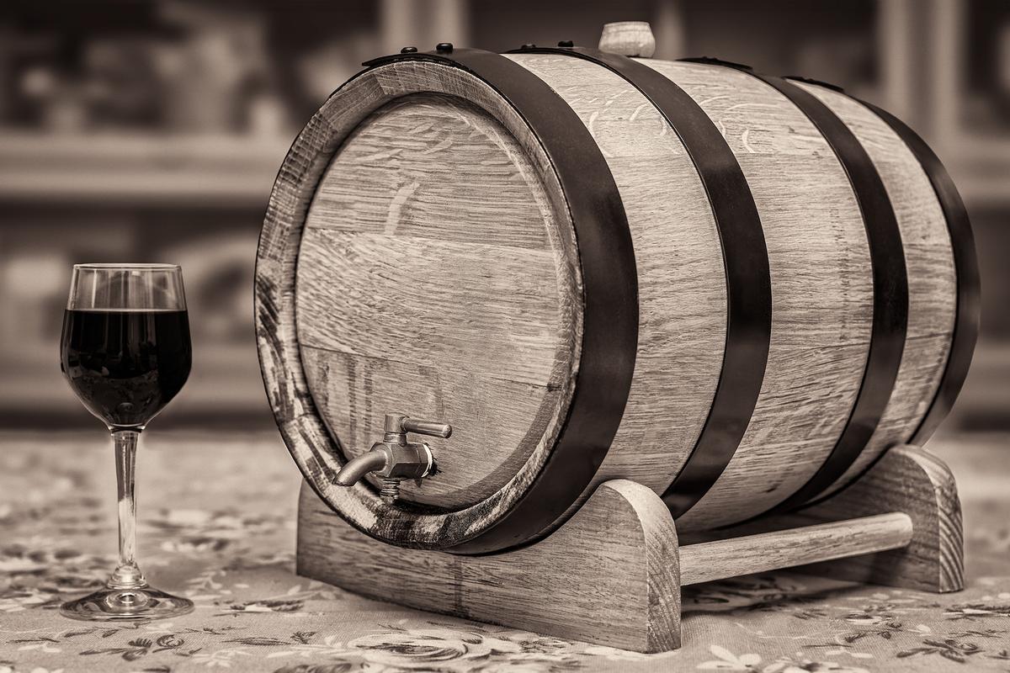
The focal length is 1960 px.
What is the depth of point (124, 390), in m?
1.040
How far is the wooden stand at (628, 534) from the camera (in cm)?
117.7
